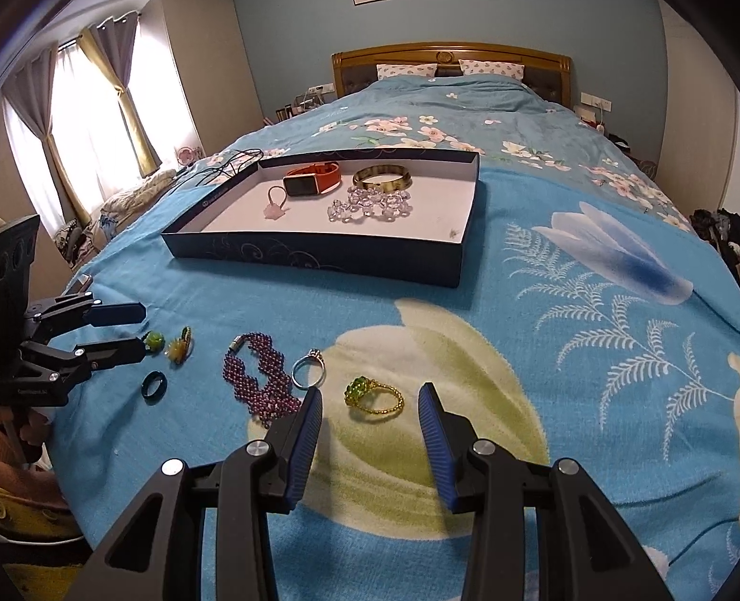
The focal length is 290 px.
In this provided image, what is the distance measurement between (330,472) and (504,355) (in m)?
0.100

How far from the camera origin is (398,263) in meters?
0.176

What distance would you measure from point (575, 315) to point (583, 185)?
50.9cm

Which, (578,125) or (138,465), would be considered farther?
(578,125)

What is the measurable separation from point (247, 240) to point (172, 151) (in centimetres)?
278.4

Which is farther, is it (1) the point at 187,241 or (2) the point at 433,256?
(1) the point at 187,241

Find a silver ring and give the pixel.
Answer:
(310,369)

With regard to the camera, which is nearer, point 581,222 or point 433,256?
point 433,256

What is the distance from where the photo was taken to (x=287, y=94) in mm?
2201

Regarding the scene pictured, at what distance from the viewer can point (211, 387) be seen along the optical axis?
0.146 meters

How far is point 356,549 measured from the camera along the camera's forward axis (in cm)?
8.1

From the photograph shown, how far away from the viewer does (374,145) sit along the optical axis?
21.91 inches

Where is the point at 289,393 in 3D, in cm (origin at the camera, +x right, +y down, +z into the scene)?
(-4.1, 4.6, 13.7)

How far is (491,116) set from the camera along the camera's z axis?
948mm

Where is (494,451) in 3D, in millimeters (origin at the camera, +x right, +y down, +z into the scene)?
(36, 42, 70)

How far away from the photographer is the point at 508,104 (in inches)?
46.58

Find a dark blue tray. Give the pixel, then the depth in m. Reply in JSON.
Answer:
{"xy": [319, 259], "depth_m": 0.197}

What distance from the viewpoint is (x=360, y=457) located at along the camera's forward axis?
0.363 feet

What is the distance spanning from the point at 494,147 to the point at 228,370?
2.634 feet
